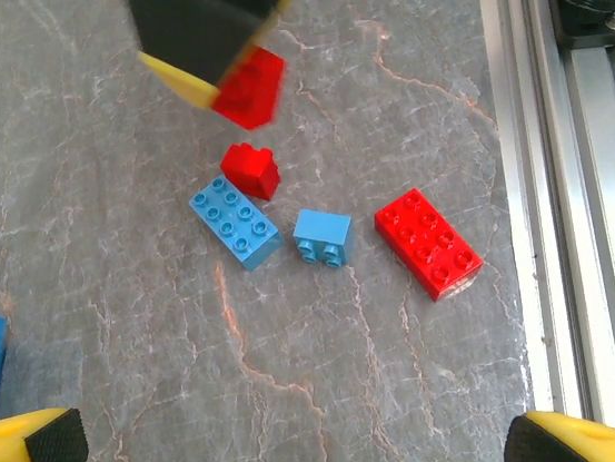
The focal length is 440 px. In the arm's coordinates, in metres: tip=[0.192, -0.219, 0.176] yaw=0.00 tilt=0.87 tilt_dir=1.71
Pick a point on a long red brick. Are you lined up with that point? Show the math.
Long red brick: pixel (428, 243)
Spot straight below the gripper: (349, 445)
Error right in the image ≈ 0.055 m
Error up in the image ≈ 0.111 m
Image right, in the arm's axes = (cos(yaw), sin(yaw)) = (cos(0.00), sin(0.00)) = (1.000, 0.000)
Image up, in the arm's axes = (-sin(yaw), cos(yaw)) = (0.000, 1.000)
Move = error right · image right + error up · image up = 0.055 · (1.000, 0.000) + 0.111 · (0.000, 1.000) = (0.055, 0.111) m
New position = tip + move = (0.192, -0.219) + (0.055, 0.111) = (0.247, -0.108) m
Length of the move = √(0.055² + 0.111²) = 0.124 m
Lined up (within 0.02 m)? 0.124 ≥ 0.02, so no
